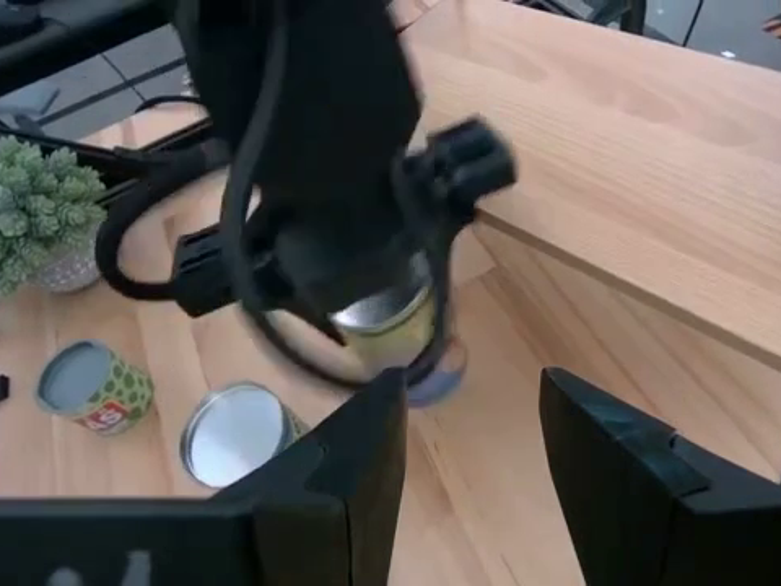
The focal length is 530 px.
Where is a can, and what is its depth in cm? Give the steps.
Pixel: (93, 389)
Opposite edges: (80, 422), (114, 354)
Span in the image = √((114 − 80)² + (422 − 354)²) = 76 px
Physical span ≈ 5.9 cm
Distance from the camera = focal length × physical span ÷ span in the image = 530 × 5.9 ÷ 76 = 41.1 cm
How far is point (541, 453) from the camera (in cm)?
38.1
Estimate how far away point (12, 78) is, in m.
0.767
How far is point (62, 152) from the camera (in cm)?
49.7
